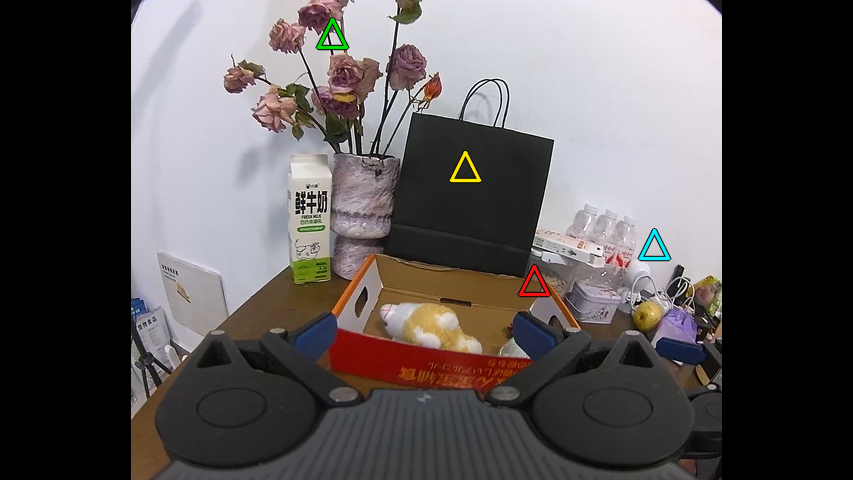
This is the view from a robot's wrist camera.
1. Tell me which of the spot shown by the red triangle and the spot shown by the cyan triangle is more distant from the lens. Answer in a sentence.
That would be the spot shown by the cyan triangle.
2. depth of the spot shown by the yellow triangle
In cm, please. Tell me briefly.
Approximately 44.2 cm.
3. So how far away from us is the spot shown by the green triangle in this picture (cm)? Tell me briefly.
Depth: 46.0 cm.
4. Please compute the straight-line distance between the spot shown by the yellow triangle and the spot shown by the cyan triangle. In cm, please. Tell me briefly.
57.2 cm
